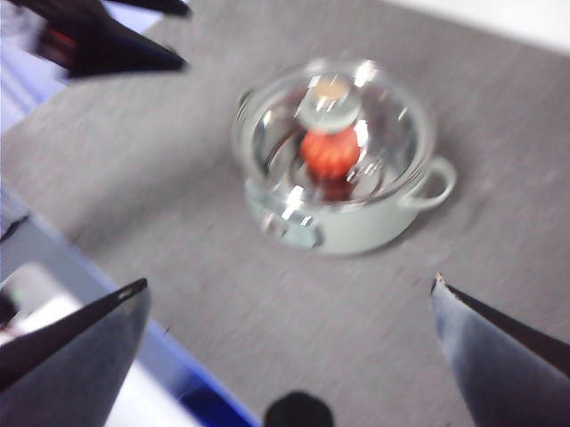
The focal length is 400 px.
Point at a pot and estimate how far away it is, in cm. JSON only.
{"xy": [356, 233], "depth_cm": 47.1}
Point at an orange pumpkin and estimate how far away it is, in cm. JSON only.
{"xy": [329, 154], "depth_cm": 51.0}
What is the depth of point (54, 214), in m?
0.645
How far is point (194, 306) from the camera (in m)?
0.536
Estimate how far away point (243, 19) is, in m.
0.865
